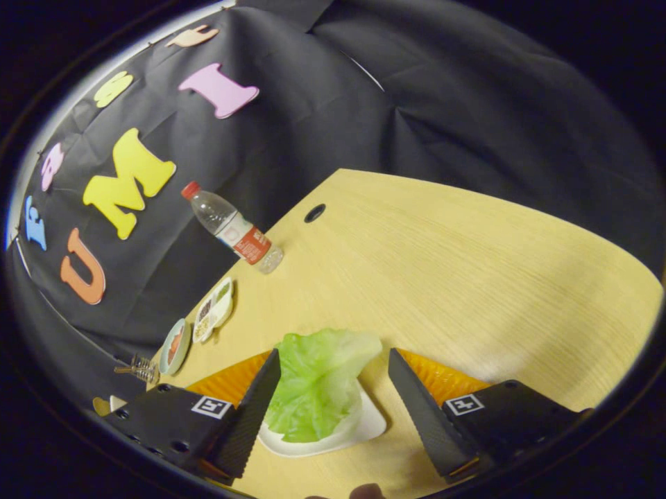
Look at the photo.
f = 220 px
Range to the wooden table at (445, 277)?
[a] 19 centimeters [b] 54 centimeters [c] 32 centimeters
a

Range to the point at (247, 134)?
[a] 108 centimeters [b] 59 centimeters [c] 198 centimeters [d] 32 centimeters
b

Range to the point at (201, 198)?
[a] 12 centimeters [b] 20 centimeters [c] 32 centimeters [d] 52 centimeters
c

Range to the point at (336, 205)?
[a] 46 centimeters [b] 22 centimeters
a

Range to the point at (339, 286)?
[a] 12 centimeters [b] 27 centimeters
b

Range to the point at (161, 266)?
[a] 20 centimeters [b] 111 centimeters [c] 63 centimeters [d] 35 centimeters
c

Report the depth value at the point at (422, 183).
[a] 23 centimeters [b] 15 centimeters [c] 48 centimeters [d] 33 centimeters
d

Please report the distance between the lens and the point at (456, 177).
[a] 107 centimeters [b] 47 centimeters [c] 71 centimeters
c

